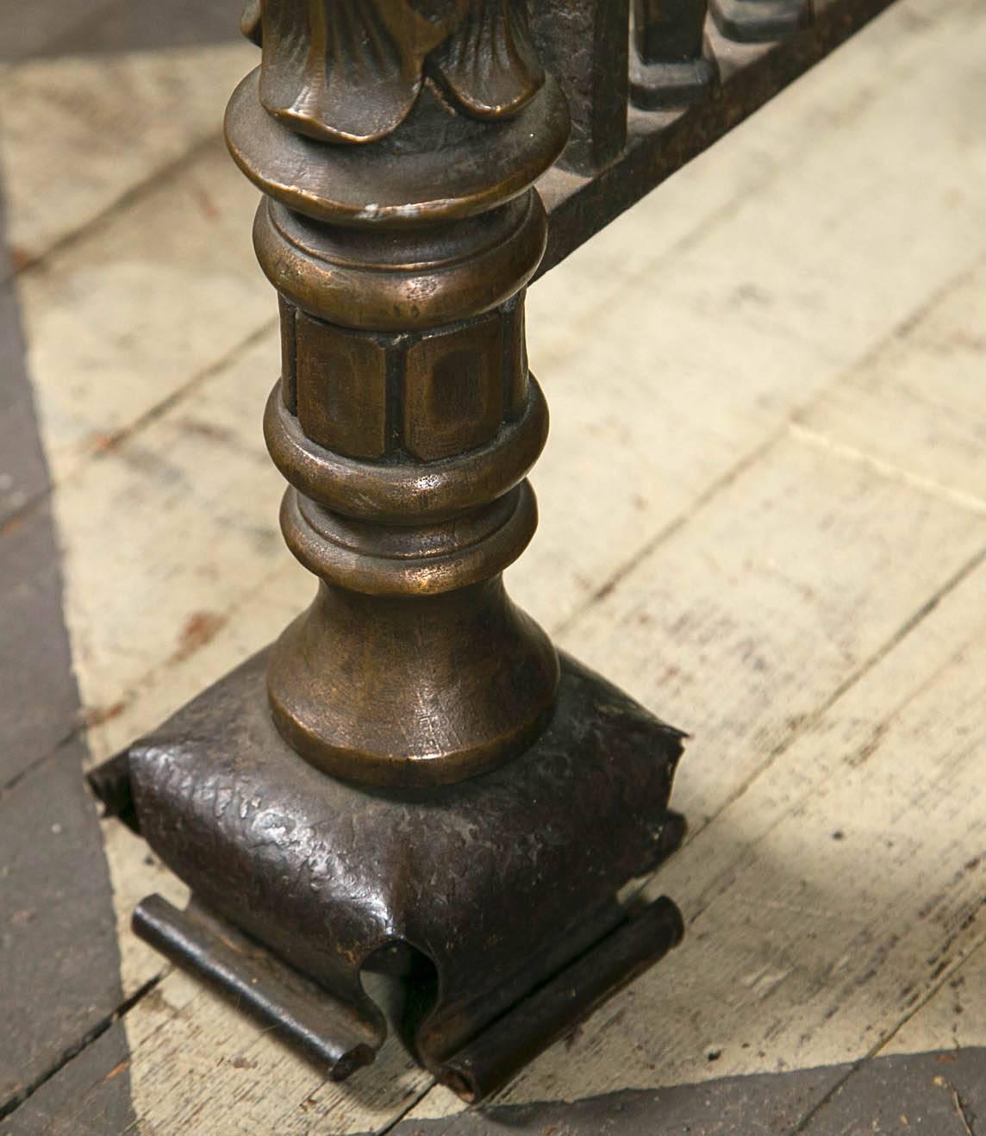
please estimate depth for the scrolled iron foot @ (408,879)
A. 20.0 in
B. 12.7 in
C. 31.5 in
C. 31.5 in
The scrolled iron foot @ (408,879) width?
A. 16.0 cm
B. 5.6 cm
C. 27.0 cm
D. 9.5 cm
A. 16.0 cm
